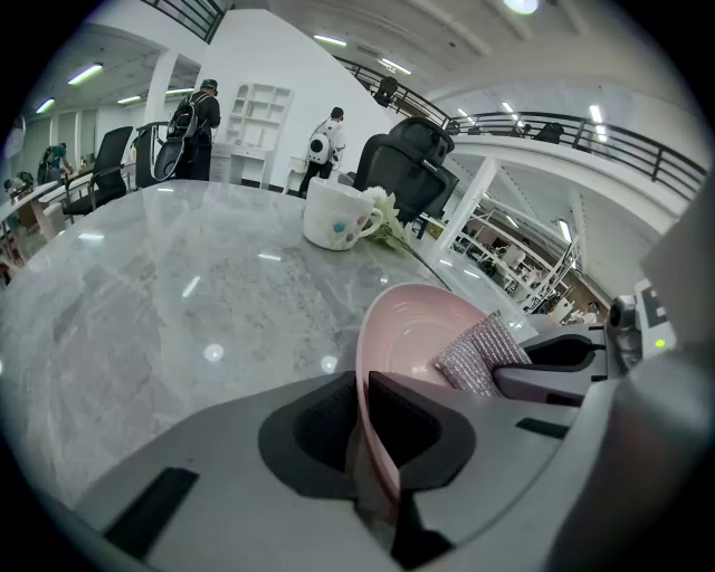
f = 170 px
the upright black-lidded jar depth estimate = no upright black-lidded jar visible
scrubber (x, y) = [479, 351]
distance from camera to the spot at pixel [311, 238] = 24 cm
